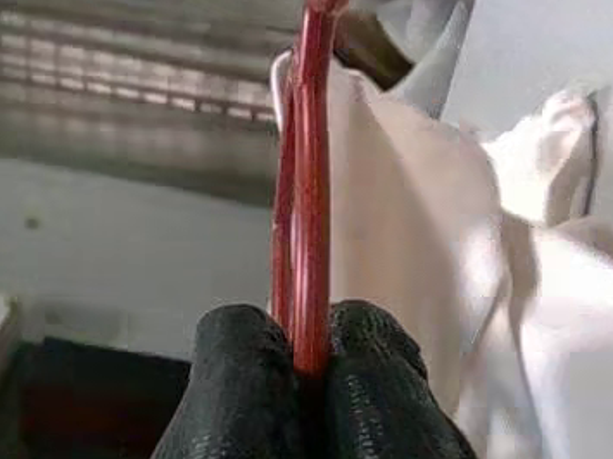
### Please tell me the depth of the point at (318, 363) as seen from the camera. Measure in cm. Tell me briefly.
Around 8 centimeters.

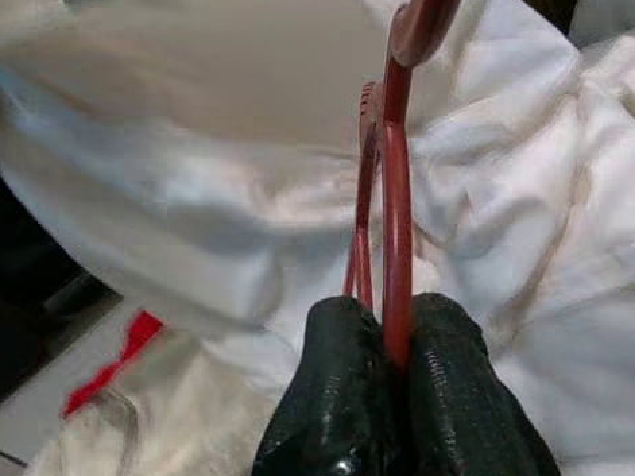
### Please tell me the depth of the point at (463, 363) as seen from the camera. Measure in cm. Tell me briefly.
Around 7 centimeters.

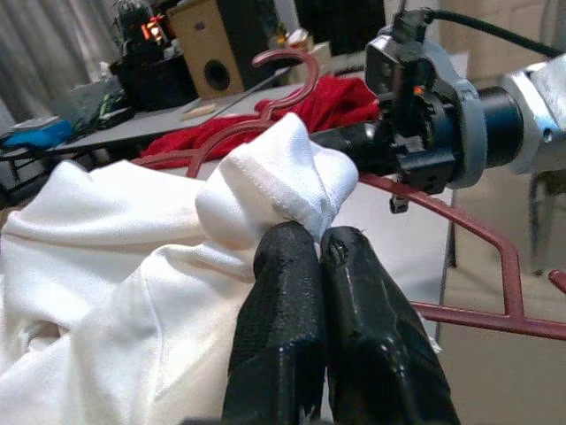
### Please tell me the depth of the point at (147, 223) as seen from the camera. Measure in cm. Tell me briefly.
Around 13 centimeters.

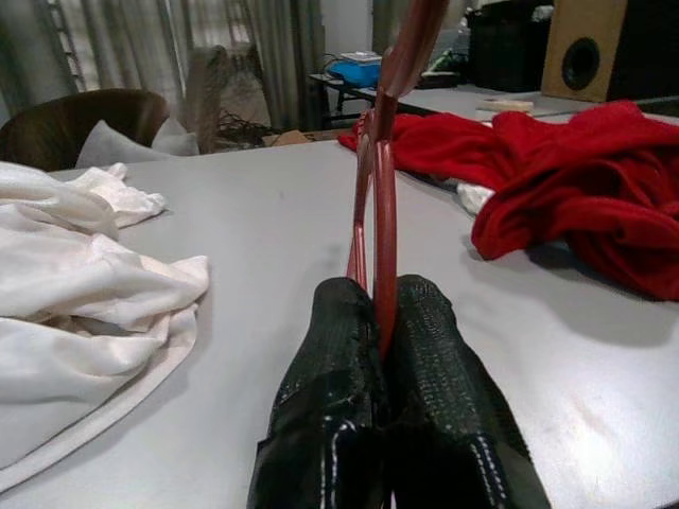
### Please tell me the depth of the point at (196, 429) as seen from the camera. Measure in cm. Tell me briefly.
Around 21 centimeters.

